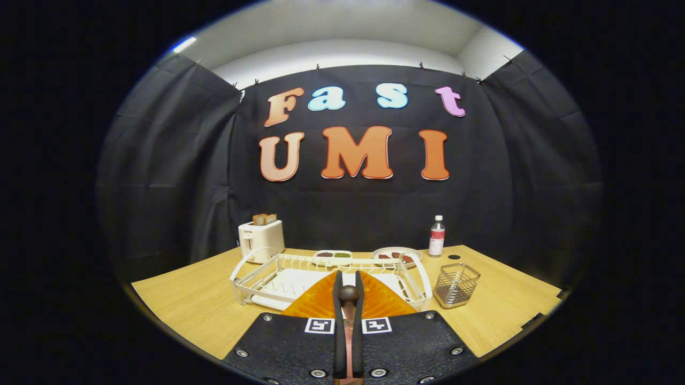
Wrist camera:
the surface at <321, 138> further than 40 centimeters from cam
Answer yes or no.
yes
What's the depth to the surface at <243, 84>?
90.6 centimeters
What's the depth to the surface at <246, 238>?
50.5 centimeters
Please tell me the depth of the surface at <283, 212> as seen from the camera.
88.0 centimeters
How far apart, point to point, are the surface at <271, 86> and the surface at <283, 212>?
100.5 centimeters
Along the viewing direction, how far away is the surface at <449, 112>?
73.9 centimeters
